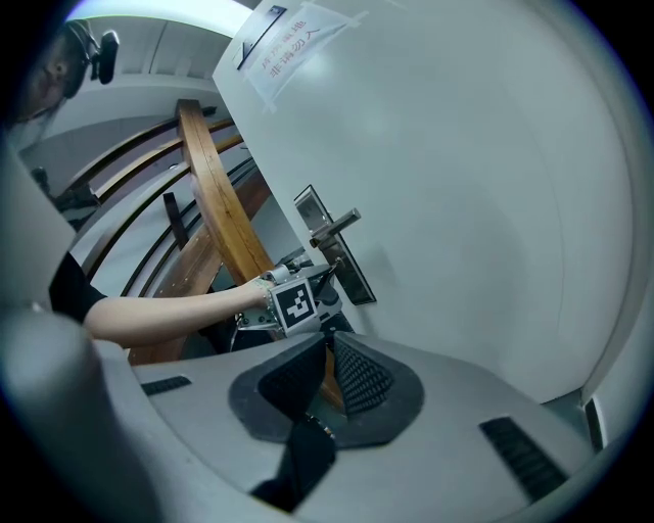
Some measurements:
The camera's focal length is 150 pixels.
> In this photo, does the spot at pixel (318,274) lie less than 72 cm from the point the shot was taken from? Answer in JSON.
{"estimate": true}
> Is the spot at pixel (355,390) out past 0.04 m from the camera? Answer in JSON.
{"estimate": true}
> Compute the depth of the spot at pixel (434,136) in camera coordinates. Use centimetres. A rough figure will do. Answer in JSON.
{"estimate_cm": 19}
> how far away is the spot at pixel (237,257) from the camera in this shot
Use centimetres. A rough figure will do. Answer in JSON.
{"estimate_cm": 59}
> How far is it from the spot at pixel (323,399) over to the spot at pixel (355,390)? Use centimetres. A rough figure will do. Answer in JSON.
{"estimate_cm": 100}
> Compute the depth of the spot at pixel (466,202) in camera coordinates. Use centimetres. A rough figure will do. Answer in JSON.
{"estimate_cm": 21}
